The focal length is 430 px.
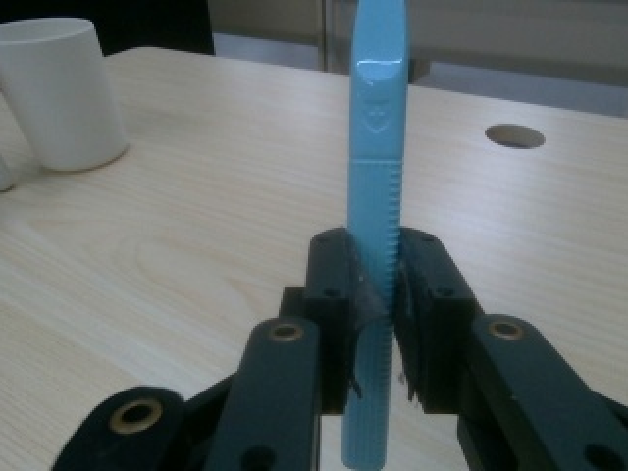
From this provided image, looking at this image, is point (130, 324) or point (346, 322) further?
point (130, 324)

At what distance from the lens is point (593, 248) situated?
0.25 metres

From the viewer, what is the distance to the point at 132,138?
1.280 ft

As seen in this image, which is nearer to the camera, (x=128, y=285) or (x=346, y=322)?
(x=346, y=322)

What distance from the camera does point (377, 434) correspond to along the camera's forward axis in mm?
96

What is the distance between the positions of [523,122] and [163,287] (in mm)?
342

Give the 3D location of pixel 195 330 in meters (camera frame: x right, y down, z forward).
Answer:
(-0.058, 0.047, 0.214)

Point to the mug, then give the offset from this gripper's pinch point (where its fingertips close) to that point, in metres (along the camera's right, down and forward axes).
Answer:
[50,93], offset (-0.198, -0.106, 0.193)

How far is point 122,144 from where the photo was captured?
0.36m

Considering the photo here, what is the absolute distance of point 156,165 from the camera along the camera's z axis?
1.147 feet

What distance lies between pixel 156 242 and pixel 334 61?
1.63m

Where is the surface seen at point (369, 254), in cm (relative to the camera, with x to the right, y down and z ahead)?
(1.1, 0.4, 8.5)

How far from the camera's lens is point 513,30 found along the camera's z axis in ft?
4.60

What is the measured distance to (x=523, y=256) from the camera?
0.24 m

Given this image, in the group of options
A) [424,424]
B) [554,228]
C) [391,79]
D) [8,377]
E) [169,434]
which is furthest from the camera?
[554,228]

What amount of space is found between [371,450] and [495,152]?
306mm

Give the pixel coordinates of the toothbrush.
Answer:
(373, 159)

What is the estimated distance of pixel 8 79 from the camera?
0.30 meters
